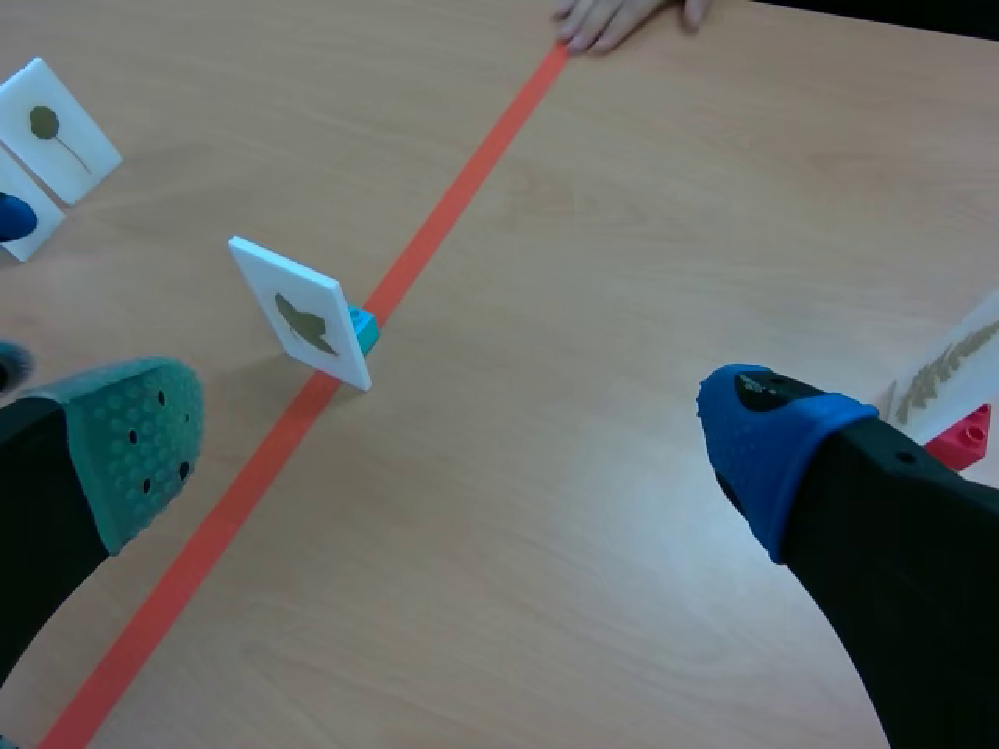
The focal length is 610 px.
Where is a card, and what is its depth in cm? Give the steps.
Location: (47, 128)
Opposite edges: (21, 158), (82, 106)
Size in the image = √((82 - 21)² + (158 - 106)²) = 80 px
Actual size ≈ 5.7 cm
Distance = focal length × actual size / size in the image = 610 × 5.7 / 80 = 43.5 cm
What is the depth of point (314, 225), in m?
0.437
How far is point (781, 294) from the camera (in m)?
0.383
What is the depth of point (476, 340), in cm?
37.7
